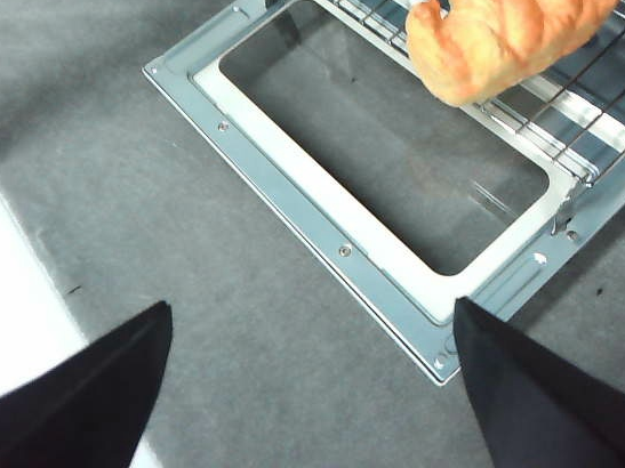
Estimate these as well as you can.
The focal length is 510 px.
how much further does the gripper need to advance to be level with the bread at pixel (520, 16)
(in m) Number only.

0.152

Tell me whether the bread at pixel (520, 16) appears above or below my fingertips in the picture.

above

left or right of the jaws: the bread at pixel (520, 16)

right

